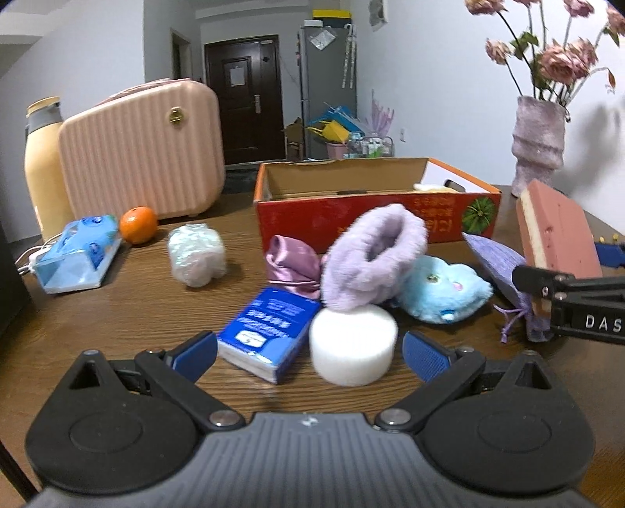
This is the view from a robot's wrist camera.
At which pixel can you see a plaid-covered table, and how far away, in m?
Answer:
not in the image
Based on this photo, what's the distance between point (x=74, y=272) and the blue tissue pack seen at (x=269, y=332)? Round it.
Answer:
0.29 m
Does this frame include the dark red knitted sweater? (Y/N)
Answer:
N
